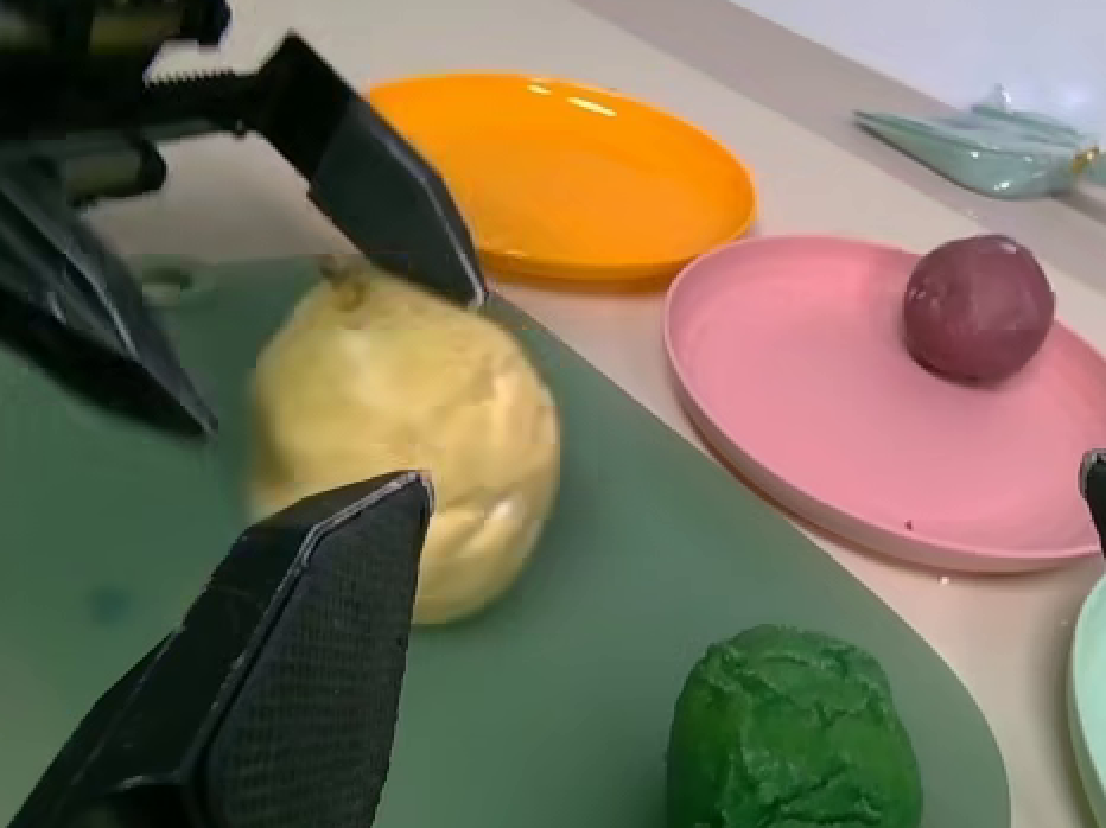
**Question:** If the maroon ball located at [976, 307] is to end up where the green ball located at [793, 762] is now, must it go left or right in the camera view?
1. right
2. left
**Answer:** 2

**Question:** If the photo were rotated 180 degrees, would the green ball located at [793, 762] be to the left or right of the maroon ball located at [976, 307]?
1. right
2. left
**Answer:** 1

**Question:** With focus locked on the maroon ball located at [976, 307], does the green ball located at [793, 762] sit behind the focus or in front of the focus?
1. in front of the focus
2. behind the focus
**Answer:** 1

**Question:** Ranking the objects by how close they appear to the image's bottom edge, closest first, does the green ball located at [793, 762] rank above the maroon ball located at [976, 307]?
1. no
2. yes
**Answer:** 2

